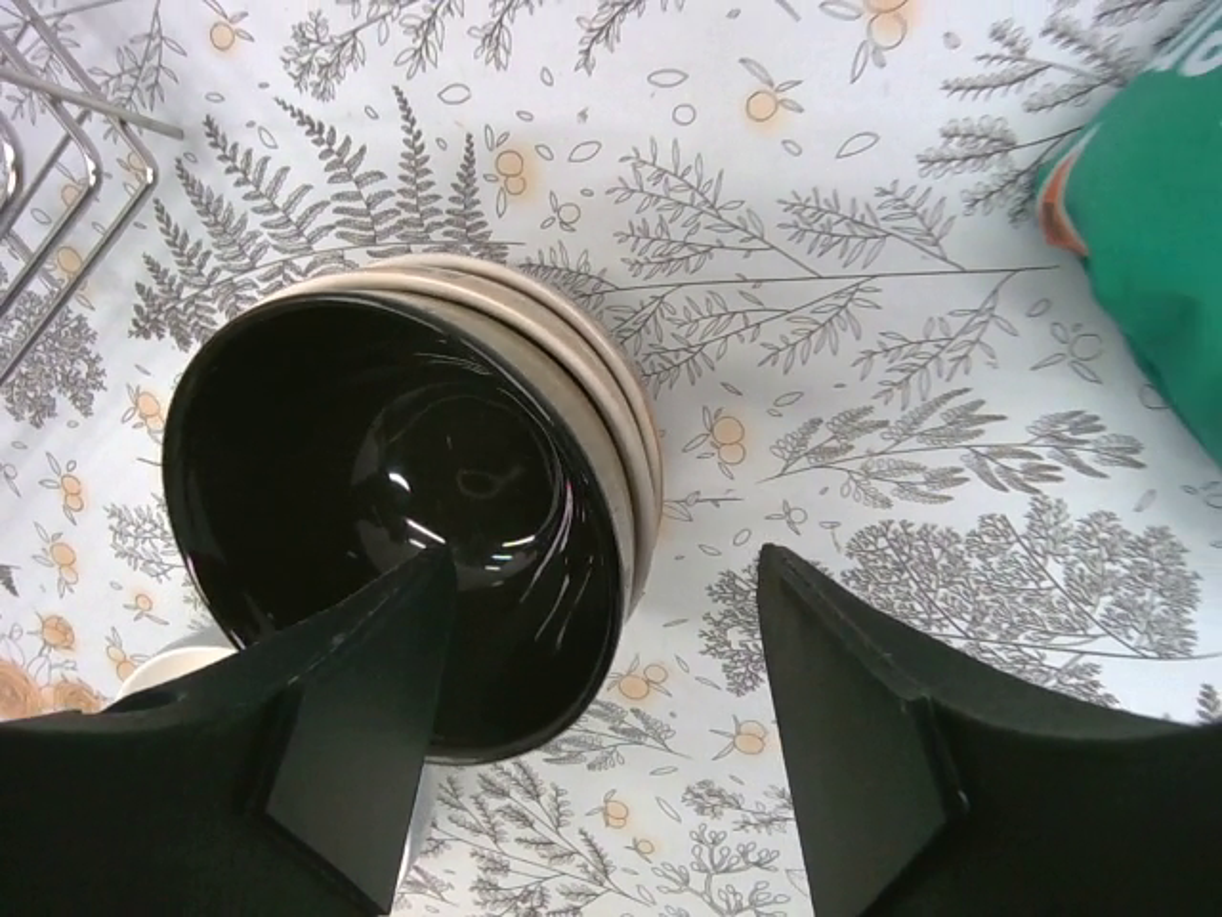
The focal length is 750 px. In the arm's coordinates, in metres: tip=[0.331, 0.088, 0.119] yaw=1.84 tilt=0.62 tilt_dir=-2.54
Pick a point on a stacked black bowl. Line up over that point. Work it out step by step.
Stacked black bowl: pixel (363, 478)
Spot straight below the gripper: (606, 560)
Offset right in the picture ≈ -0.085 m
Offset up in the picture ≈ -0.004 m
Picture right, in the arm's axes = (cos(yaw), sin(yaw)) = (cos(1.84), sin(1.84)) = (-0.266, 0.964)
Picture up, in the arm's axes = (-sin(yaw), cos(yaw)) = (-0.964, -0.266)
Move = offset right × picture right + offset up × picture up = -0.085 × (-0.266, 0.964) + (-0.004) × (-0.964, -0.266) = (0.026, -0.081) m
New position = tip + move = (0.331, 0.088) + (0.026, -0.081) = (0.357, 0.007) m
Length of the move = √(0.026² + (-0.081)²) = 0.085 m
Already lined up (within 0.02 m)? 0.085 ≥ 0.02, so no
